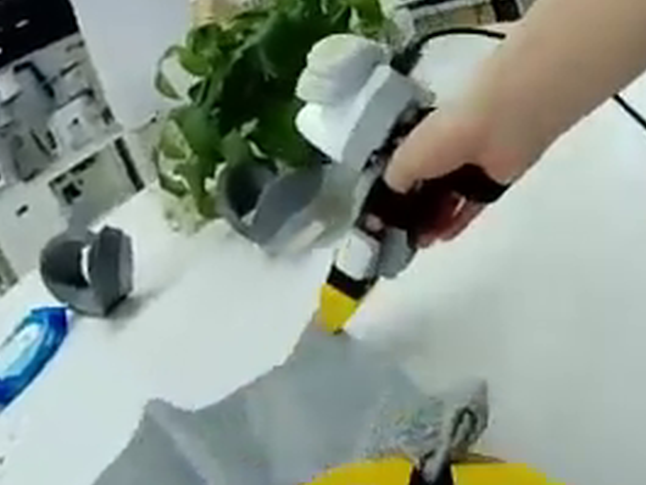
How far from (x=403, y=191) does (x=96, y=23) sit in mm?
3930

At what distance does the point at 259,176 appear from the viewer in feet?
2.163

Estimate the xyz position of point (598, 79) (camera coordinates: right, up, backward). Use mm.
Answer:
(128, 78, -210)

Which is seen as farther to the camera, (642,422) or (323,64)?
(323,64)

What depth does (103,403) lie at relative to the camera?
1.530 ft

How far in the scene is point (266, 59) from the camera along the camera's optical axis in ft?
1.894

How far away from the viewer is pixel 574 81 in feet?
0.709

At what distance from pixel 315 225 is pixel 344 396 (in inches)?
12.54

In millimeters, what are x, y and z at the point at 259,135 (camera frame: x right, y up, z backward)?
(-80, 128, -620)

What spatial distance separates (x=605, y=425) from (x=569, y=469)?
35 millimetres

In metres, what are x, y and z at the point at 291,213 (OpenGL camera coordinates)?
(-0.036, 0.032, -0.576)

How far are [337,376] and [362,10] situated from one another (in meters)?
0.542

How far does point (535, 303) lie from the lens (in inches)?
14.02

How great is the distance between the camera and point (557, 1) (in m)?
0.204

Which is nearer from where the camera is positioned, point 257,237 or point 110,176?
point 257,237

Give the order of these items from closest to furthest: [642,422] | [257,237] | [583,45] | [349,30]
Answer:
1. [583,45]
2. [642,422]
3. [257,237]
4. [349,30]

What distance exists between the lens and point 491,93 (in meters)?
0.243

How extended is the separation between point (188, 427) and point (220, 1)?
4.455ft

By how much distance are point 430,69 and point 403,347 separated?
101.0 cm

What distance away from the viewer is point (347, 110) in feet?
0.988

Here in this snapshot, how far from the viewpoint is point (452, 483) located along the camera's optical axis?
0.304ft

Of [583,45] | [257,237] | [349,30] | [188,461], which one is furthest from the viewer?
[349,30]

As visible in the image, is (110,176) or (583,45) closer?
(583,45)
